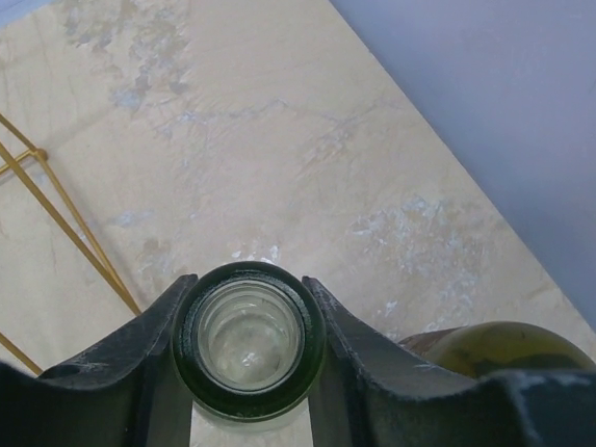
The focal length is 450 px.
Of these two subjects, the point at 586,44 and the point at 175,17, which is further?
the point at 175,17

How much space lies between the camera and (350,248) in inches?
15.62

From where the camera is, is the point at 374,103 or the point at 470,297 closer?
the point at 470,297

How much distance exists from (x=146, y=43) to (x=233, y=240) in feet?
0.742

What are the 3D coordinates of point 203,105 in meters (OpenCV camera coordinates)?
(-0.091, -0.113, 0.429)

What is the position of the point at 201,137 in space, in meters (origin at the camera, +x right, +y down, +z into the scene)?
(-0.091, -0.080, 0.418)

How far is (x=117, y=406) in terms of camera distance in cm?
5.8

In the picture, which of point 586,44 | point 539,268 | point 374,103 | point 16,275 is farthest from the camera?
point 374,103

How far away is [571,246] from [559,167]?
0.242 ft

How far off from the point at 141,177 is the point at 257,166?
0.106m

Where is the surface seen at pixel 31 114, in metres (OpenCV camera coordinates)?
(-0.257, -0.105, 0.413)

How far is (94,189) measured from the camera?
396 mm

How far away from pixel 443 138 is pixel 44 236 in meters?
0.379

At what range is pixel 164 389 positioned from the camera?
84 mm

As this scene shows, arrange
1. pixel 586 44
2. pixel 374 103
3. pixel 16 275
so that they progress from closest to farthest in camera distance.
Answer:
pixel 586 44, pixel 16 275, pixel 374 103

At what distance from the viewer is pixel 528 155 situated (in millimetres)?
384

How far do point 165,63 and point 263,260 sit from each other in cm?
22.1

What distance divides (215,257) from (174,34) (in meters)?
0.236

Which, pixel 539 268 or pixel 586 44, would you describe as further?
pixel 539 268

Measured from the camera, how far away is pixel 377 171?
1.379 ft

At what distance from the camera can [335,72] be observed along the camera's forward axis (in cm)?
44.9

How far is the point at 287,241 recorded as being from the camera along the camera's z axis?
39.4 centimetres

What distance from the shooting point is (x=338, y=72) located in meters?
0.449
